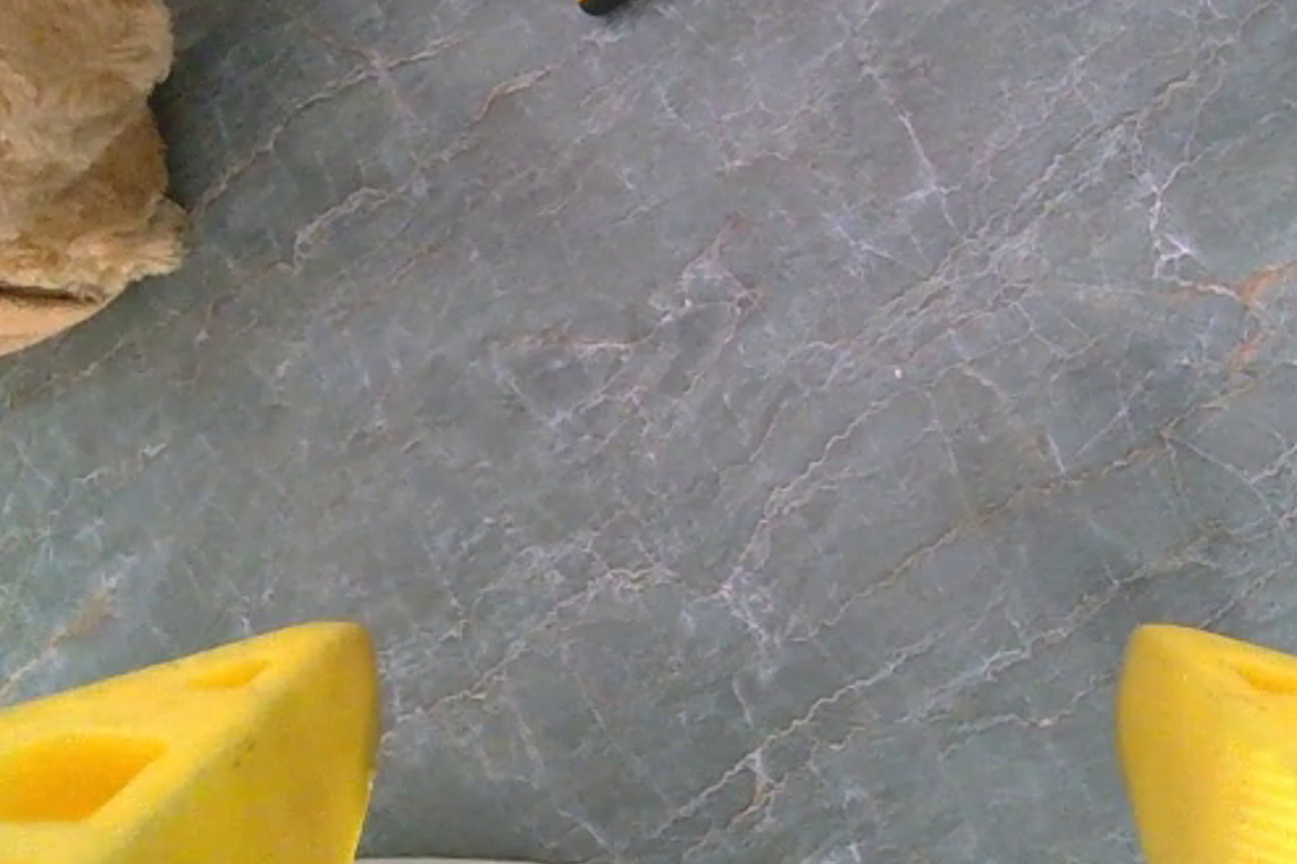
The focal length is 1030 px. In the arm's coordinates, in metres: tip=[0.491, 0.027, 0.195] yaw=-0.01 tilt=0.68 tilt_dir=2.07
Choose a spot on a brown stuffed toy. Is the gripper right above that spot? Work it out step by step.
Brown stuffed toy: pixel (32, 19)
Going straight down, the gripper lands at: (1008, 512)
Error right in the image ~ -0.199 m
Error up in the image ~ 0.115 m
Image right, in the arm's axes = (cos(yaw), sin(yaw)) = (cos(-0.01), sin(-0.01)) = (1.000, -0.010)
Image up, in the arm's axes = (-sin(yaw), cos(yaw)) = (0.010, 1.000)
Move = error right * image right + error up * image up = -0.199 * (1.000, -0.010) + 0.115 * (0.010, 1.000) = (-0.198, 0.117) m
Target = tip + move = (0.491, 0.027) + (-0.198, 0.117) = (0.293, 0.144) m
Distance to move = sqrt((-0.198)**2 + 0.117**2) = 0.230 m
Lined up (within 0.02 m)? 0.230 >= 0.02, so no
